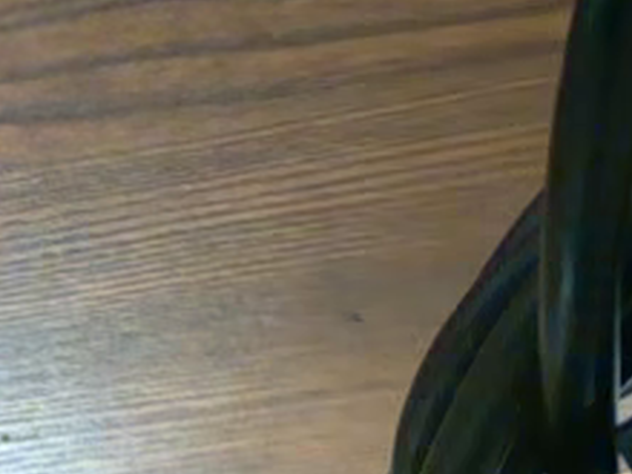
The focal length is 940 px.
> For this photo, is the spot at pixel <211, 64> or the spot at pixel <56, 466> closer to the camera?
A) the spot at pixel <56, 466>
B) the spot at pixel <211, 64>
B
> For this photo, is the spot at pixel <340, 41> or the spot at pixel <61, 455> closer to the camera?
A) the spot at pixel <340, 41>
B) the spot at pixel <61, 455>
A
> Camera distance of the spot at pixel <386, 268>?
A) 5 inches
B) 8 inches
B
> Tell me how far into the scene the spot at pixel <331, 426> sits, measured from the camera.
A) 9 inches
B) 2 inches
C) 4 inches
A
